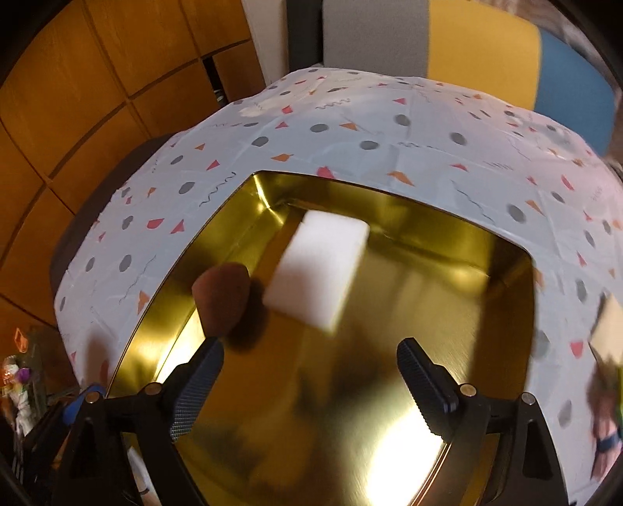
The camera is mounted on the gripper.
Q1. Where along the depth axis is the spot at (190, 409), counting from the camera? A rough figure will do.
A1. 71mm

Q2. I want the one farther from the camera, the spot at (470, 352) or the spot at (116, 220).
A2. the spot at (116, 220)

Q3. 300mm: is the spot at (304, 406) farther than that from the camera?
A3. no

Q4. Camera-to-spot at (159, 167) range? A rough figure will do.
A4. 399mm

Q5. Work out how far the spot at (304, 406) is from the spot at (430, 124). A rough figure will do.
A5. 445mm

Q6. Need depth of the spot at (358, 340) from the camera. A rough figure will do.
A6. 177mm

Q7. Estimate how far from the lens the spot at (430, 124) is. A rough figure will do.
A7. 319mm

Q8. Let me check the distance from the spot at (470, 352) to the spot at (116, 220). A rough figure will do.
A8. 560mm

